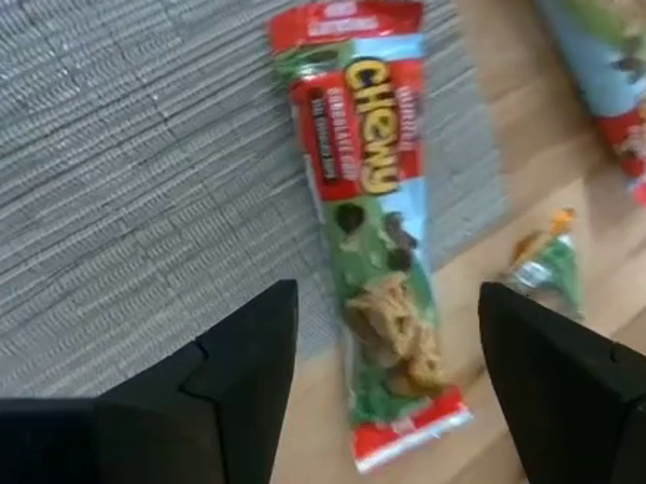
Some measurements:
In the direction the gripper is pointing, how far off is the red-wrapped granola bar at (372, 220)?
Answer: 1.6 cm.
